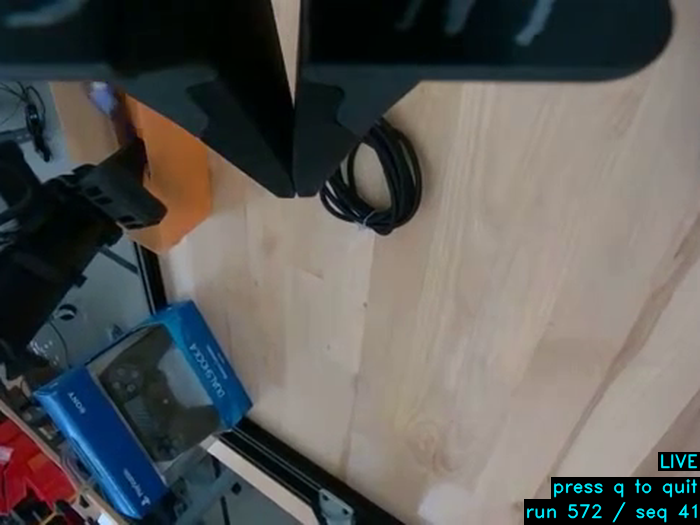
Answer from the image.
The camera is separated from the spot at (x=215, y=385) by 0.592 m.
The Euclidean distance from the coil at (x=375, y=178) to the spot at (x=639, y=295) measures 0.185 m.
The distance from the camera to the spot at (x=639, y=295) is 0.280 m.
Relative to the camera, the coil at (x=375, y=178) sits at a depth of 0.345 m.
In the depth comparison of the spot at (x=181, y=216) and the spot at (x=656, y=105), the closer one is the spot at (x=656, y=105).
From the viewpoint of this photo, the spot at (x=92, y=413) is 0.484 m away.
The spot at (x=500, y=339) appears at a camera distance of 0.352 m.
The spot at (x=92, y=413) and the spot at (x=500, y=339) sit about 0.414 m from each other.
